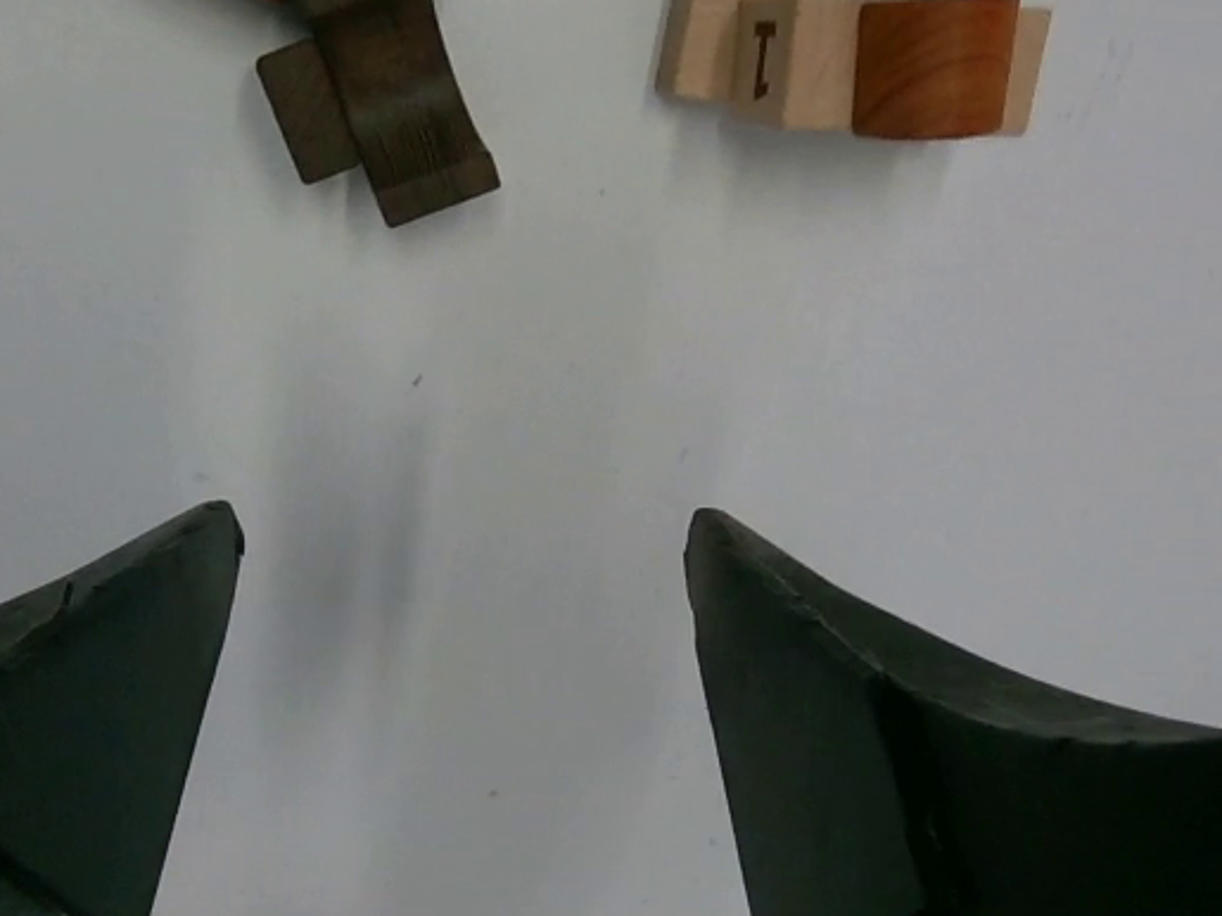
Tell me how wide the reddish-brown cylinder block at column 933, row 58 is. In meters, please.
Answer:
Approx. 0.033 metres.
